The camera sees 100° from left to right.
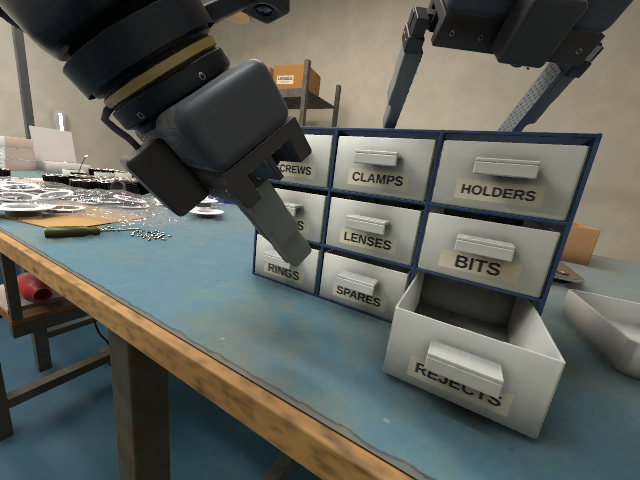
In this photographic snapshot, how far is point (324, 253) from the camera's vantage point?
0.307m

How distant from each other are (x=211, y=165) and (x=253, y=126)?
0.081 ft

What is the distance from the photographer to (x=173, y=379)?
1.165 meters

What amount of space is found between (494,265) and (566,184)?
7.6cm

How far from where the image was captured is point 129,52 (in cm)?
10.2

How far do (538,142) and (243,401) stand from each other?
0.297m

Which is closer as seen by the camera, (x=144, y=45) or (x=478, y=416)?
(x=144, y=45)

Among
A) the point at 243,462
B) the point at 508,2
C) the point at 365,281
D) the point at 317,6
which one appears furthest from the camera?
the point at 317,6

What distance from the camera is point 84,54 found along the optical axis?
10.1cm

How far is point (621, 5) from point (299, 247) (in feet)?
0.840

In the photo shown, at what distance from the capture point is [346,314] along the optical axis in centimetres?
28.5

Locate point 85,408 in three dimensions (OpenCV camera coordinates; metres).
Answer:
(-0.864, 0.621, 0.989)

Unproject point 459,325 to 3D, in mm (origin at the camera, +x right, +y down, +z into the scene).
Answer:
(145, 89, 279)

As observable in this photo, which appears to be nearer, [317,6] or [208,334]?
[208,334]

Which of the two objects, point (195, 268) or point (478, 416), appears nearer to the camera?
point (478, 416)

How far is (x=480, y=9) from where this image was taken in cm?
17.3

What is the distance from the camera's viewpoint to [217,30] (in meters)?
3.517

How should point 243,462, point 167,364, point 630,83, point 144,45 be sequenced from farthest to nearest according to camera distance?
point 630,83 → point 243,462 → point 167,364 → point 144,45

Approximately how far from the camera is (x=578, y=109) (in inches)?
78.23

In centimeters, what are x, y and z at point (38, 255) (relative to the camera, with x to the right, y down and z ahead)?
(-35.8, 2.0, 34.1)

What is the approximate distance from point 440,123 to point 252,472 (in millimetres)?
2726

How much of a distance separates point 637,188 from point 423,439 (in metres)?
2.842

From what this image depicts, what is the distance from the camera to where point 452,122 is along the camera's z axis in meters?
2.388
